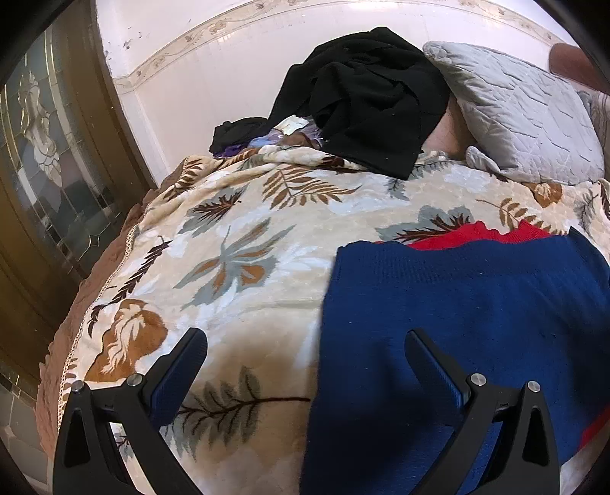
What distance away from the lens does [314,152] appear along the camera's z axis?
0.40 meters

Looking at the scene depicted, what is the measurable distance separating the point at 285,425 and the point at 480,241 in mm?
234

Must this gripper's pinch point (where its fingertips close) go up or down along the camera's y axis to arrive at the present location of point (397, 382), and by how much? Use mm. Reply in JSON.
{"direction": "down", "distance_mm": 38}

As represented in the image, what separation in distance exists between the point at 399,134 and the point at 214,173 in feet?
1.38

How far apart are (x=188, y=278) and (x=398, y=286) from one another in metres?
0.25

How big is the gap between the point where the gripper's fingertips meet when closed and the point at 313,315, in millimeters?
64

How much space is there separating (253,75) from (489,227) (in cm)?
83.8

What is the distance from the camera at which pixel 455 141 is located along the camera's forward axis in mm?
396

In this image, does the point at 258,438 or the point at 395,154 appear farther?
the point at 395,154

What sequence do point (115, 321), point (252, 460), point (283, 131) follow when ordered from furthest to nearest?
1. point (283, 131)
2. point (115, 321)
3. point (252, 460)

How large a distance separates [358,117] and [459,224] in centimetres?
29.0

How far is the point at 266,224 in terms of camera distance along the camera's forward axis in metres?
0.31

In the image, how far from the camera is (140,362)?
6.83 inches

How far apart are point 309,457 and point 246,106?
3.093 feet

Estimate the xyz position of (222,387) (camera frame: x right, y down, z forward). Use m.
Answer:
(-0.066, 0.101, 0.162)

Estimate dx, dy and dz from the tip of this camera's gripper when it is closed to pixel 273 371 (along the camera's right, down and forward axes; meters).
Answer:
(-0.023, 0.047, 0.031)

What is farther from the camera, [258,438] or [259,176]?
[259,176]

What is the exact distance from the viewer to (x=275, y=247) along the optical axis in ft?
0.89

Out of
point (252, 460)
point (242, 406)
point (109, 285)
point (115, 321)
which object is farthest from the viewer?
point (109, 285)

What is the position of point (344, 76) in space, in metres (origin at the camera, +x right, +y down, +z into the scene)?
(0.091, -0.419, 0.399)

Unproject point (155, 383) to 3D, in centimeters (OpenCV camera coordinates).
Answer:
(-5.2, 4.2, 6.2)

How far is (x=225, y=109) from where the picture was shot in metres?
0.72

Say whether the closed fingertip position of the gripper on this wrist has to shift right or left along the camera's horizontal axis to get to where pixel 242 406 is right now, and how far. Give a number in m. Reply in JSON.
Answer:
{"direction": "left", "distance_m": 0.046}

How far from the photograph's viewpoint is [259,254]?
0.27m

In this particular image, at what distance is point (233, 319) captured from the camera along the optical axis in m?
0.20

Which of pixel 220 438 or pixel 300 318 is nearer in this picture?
pixel 220 438

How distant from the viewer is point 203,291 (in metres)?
0.25
